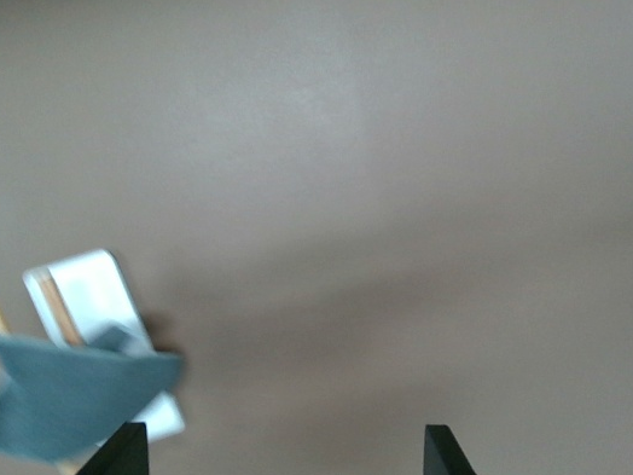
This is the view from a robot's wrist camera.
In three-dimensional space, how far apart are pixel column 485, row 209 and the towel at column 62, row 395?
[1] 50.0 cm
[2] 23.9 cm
1
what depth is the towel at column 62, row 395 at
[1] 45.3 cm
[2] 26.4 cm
1
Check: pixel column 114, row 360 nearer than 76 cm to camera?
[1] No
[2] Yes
2
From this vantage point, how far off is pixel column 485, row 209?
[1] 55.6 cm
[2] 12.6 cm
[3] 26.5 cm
1
